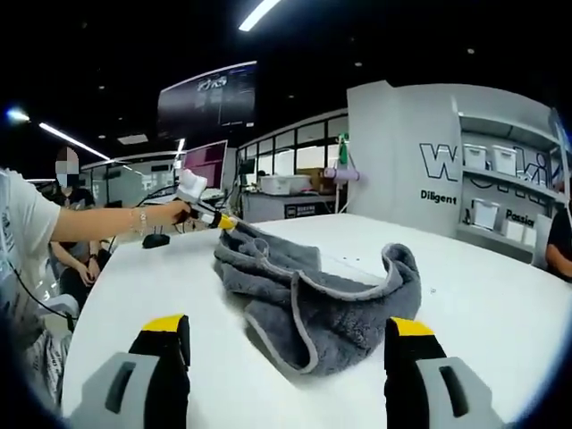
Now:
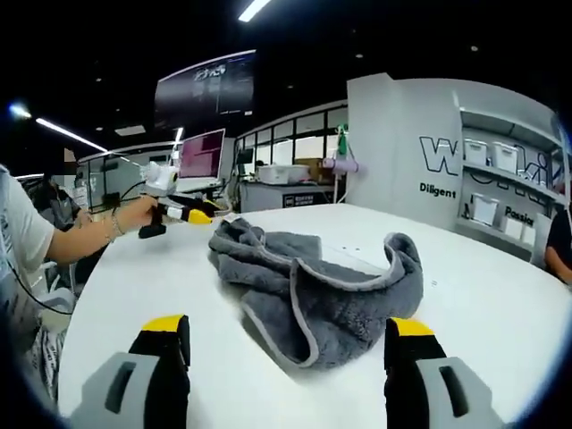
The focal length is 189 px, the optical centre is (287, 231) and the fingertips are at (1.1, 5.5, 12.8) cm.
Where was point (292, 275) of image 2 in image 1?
[293, 286]
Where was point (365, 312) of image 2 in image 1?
[364, 320]
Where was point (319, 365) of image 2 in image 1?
[318, 371]
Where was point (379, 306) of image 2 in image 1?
[377, 314]
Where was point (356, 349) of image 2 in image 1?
[354, 356]
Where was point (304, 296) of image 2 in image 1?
[305, 307]
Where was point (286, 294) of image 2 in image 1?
[287, 304]
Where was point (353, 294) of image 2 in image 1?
[351, 304]
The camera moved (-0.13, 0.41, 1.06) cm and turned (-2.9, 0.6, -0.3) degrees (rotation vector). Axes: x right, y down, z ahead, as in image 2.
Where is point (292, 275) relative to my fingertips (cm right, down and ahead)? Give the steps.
In image 1: (293, 286)
Lens distortion: small
Corrected for the turn = (293, 286) rotated by (2.9, -0.6, 0.3) degrees = (291, 276)
Disparity in x = 291 − 292 = -1 px, too small to triangulate
Depth ≈ 21.1 cm
Right of the camera ≈ 0.6 cm
Down from the camera ≈ 5.1 cm
Offset = (right, down, depth) − fingertips = (0.6, 5.1, 21.1) − (1.1, 5.5, 12.8) = (-0.5, -0.4, 8.3) cm
Is that point where the fingertips would close? no
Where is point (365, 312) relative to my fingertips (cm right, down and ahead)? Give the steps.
In image 1: (364, 320)
Lens distortion: too large to triangulate
Depth ≈ 17.2 cm
Right of the camera ≈ 8.2 cm
Down from the camera ≈ 8.5 cm
Offset = (right, down, depth) − fingertips = (8.2, 8.5, 17.2) − (1.1, 5.5, 12.8) = (7.1, 3.0, 4.4) cm
Is that point where the fingertips would close? no
